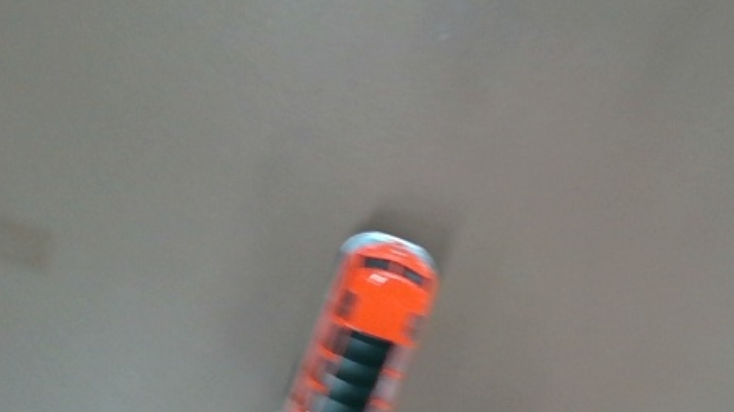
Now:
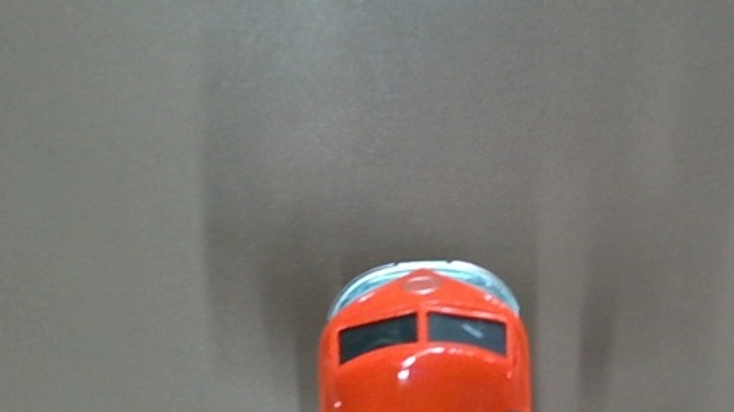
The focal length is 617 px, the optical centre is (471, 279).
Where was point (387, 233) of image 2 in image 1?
[391, 218]
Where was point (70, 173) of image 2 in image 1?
[259, 134]
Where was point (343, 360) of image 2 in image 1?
[358, 266]
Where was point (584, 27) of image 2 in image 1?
[512, 164]
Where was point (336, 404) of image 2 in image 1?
[351, 283]
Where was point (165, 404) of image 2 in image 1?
[255, 256]
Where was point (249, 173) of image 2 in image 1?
[341, 167]
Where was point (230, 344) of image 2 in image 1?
[298, 240]
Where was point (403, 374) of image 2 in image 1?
[387, 282]
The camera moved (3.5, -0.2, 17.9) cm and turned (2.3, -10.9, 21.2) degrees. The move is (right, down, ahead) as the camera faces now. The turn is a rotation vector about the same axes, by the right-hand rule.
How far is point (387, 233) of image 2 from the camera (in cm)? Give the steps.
Match in image 1: (391, 218)
Lens distortion: small
Without the rotation = (391, 218) rotated by (-2.3, 10.9, -21.2) degrees = (494, 254)
Disparity in x = 494 - 387 = 107 px
Pixels from centre = 494 - 471 = 23 px
Depth = (focal length * move right - pixels from centre * move ahead) / disparity = (617 * 3.5 - 23 * 17.9) / 107 = (2159.5 - 411.7) / 107 = 1747.8 / 107 = 16.3 cm
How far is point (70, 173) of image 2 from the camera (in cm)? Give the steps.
Match in image 1: (259, 134)
Lens distortion: small
Without the rotation = (259, 134) rotated by (-2.3, 10.9, -21.2) degrees = (351, 227)
Disparity in x = 351 - 70 = 281 px
Pixels from centre = 351 - 471 = -120 px
Depth = (focal length * move right - pixels from centre * move ahead) / disparity = (617 * 3.5 - (-120) * 17.9) / 281 = (2159.5 - (-2148)) / 281 = 4307.5 / 281 = 15.3 cm
